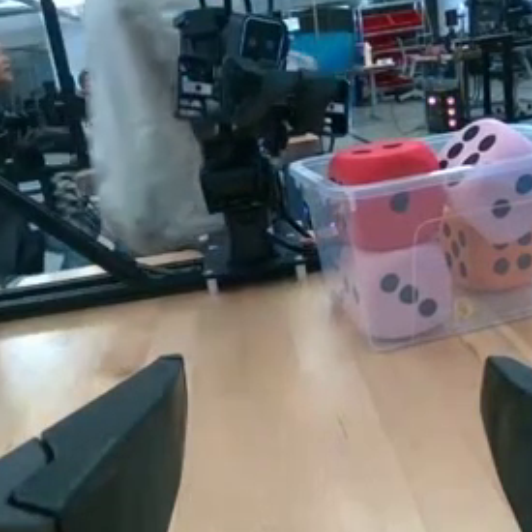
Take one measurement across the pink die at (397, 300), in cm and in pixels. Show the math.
Actual size ≈ 7.8 cm
Edge pixels: (393, 250), (400, 337)
Size in the image = sqrt((400 - 393)^2 + (337 - 250)^2) = 87 px
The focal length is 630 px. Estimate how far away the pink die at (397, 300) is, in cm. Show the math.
Depth = focal length * actual size / size in the image = 630 * 7.8 / 87 = 56.5 cm
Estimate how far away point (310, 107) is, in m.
0.551
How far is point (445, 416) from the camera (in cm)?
43.6
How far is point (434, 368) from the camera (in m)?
0.500
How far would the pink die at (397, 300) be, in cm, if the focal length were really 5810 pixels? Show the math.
Depth = focal length * actual size / size in the image = 5810 * 7.8 / 87 = 520.9 cm
